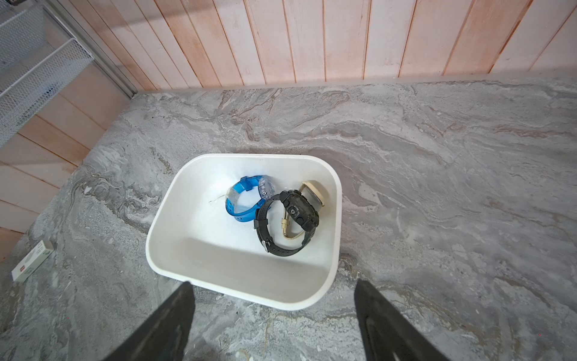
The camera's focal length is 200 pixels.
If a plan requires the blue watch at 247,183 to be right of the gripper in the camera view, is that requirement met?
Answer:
no
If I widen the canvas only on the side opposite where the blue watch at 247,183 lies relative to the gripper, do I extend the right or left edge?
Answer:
right
